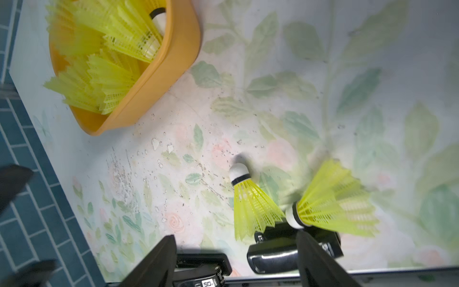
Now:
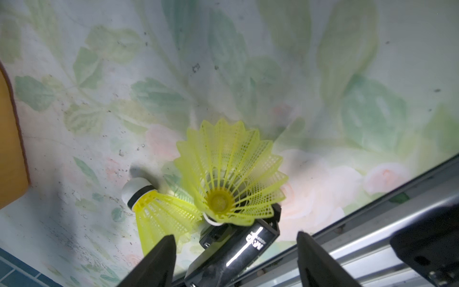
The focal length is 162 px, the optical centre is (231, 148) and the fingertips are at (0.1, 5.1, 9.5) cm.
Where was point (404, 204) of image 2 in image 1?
[427, 283]
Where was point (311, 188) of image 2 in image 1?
[372, 237]
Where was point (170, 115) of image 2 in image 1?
[300, 140]
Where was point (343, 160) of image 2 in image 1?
[407, 230]
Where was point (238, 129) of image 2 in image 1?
[344, 174]
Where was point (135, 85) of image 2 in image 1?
[289, 112]
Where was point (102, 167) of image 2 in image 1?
[214, 142]
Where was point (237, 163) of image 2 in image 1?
[332, 194]
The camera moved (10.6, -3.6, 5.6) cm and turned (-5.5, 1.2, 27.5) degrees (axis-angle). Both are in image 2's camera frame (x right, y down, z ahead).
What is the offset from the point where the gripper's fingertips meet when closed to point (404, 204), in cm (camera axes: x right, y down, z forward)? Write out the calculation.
Match in image 1: (427, 283)
Lens distortion: small, but non-square pixels can throw off triangulation
Estimated depth ~ 11.1 cm
Right of the camera ~ 11.9 cm
Down from the camera ~ 3.6 cm
Offset = (right, down, depth) - fingertips = (11.9, 3.6, 11.1) - (0.1, 5.1, 9.5) = (11.8, -1.5, 1.6) cm
Between the fingers? no
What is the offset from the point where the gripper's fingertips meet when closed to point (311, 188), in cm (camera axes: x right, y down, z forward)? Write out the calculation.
Match in image 1: (372, 237)
Lens distortion: small
Corrected for the turn = (372, 237) rotated by (5.5, -1.2, -27.5) degrees = (383, 147)
Parallax in x = 383 - 311 = 72 px
Pixels from centre = 383 - 231 = 152 px
Depth = (focal length * move right - pixels from centre * move ahead) / parallax = (162 * 10.6 - 152 * 5.6) / 72 = (1717.2 - 851.2) / 72 = 866 / 72 = 12.0 cm
Right of the camera ~ 6.0 cm
Down from the camera ~ 2.8 cm
Offset = (right, down, depth) - fingertips = (6.0, 2.8, 12.0) - (0.1, 5.1, 9.5) = (5.9, -2.3, 2.5) cm
Between the fingers? no
